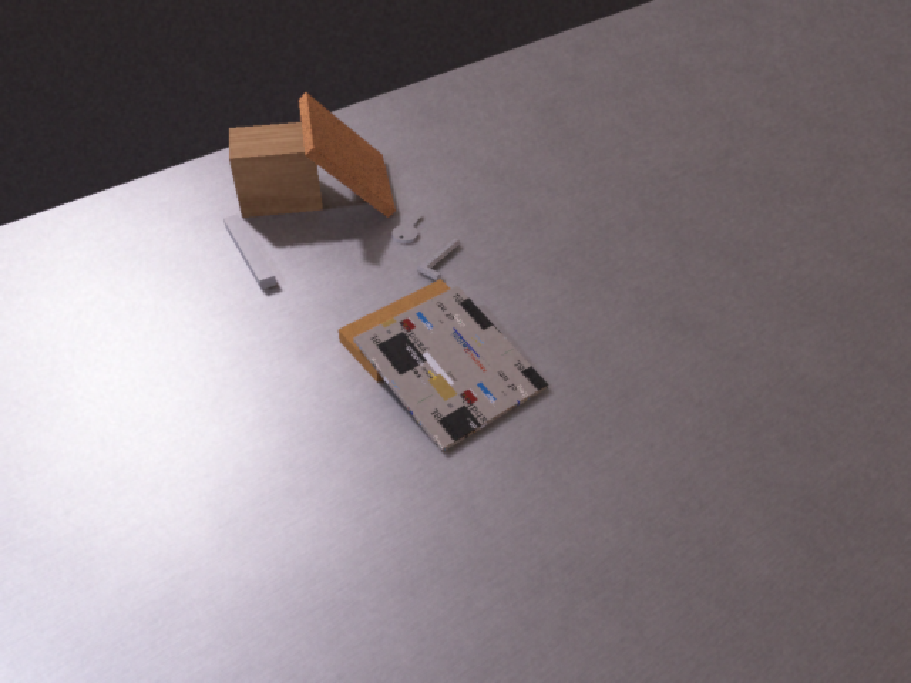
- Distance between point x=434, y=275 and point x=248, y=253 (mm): 165
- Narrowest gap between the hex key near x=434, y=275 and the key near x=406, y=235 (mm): 30
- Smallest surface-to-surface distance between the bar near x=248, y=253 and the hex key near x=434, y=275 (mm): 122
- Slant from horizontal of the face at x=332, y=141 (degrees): 47
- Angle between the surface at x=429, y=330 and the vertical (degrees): 80
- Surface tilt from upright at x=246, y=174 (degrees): 0
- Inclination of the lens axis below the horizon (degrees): 46
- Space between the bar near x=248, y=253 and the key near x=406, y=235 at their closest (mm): 116
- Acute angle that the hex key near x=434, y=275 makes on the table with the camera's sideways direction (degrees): 53
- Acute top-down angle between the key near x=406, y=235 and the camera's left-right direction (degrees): 83
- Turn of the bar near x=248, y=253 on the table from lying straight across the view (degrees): 61
